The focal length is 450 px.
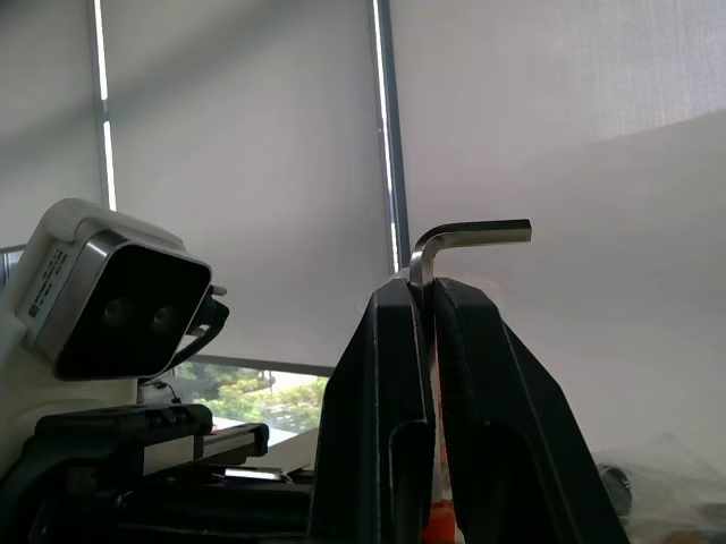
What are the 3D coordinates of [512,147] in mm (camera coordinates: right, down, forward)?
(217, -176, 627)

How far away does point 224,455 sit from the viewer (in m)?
0.150

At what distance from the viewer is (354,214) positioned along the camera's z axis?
2.645 ft

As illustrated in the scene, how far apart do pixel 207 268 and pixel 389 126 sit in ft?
2.213

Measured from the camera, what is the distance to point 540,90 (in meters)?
0.599

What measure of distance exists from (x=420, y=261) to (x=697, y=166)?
0.564 m

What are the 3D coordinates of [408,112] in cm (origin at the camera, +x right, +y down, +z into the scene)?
(8.3, -26.2, 72.9)

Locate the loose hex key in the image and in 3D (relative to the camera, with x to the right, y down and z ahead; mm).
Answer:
(461, 241), at (23, -7, 102)

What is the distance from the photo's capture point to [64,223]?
0.376 feet

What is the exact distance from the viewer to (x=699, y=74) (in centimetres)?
49.8

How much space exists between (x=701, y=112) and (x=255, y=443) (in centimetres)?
59.3

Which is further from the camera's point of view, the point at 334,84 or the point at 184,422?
the point at 334,84

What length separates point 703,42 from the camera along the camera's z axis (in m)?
0.495

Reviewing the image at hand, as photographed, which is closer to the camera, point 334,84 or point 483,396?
point 483,396

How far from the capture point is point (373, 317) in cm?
7.6

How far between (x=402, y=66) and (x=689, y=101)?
408 mm

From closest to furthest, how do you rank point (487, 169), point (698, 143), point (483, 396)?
1. point (483, 396)
2. point (698, 143)
3. point (487, 169)

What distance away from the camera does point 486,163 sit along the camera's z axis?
65.3 cm
